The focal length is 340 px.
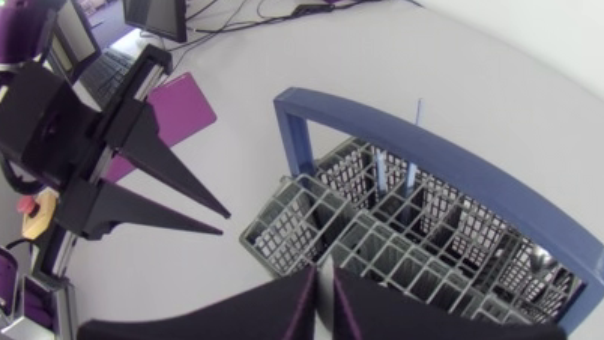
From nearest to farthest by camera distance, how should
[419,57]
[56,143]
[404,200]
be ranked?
1. [56,143]
2. [404,200]
3. [419,57]

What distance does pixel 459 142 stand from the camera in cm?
42.5

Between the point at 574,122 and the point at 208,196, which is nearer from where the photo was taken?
the point at 208,196

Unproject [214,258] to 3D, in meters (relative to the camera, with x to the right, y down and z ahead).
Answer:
(-0.106, 0.103, 0.389)

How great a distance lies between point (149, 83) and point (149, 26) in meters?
0.837

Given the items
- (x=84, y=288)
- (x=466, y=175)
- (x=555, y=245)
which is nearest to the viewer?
(x=555, y=245)

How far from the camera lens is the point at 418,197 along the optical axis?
0.790ft

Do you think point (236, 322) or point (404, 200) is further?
point (404, 200)

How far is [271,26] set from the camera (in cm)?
81.9

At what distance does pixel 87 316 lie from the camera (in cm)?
36.4

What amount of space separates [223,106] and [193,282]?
0.339 m

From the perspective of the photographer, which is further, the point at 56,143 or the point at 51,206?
the point at 51,206

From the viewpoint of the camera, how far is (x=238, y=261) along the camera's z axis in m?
0.379

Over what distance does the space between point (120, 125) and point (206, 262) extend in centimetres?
24.9

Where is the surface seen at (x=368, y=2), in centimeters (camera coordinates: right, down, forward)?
(16.9, -44.4, 81.3)

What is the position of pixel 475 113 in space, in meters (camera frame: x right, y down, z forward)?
(0.254, -0.086, 0.455)

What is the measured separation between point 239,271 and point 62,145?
257 millimetres

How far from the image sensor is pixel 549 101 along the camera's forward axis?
44.0 centimetres

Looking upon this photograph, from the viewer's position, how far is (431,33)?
639 mm

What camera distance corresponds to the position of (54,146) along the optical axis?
0.152 metres

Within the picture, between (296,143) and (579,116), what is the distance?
47.5cm

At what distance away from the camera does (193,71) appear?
0.742 metres

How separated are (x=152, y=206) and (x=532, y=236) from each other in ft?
0.604
